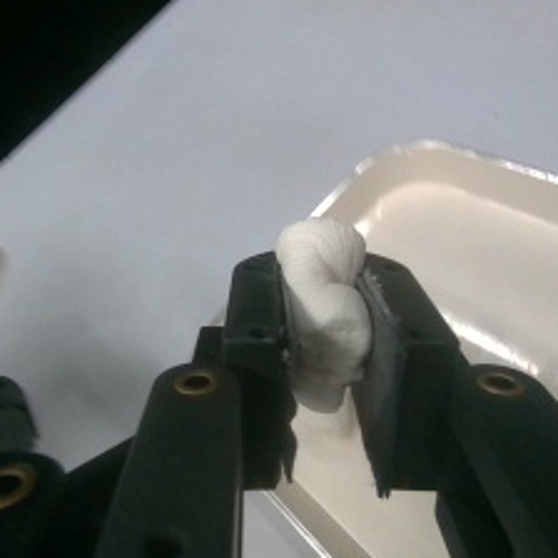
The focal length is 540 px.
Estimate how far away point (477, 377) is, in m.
0.073
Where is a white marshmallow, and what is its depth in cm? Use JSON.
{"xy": [320, 250], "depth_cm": 10.4}
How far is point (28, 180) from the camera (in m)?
0.418
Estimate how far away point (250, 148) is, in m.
0.318
